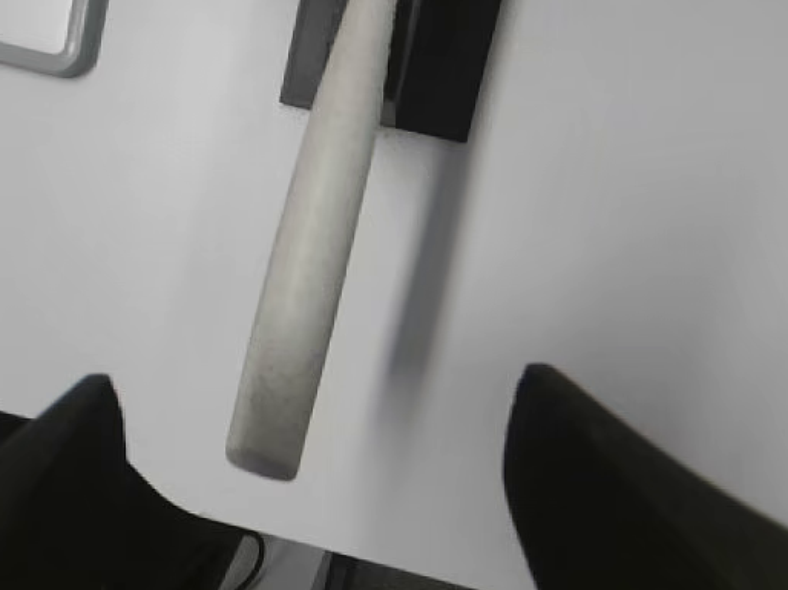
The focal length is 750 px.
[request] How far to go forward till I'm level with the handle seen at (313, 242)?
(A) 11.3 in
(B) 3.9 in
(C) 6.6 in
(D) 2.3 in
[reply] D
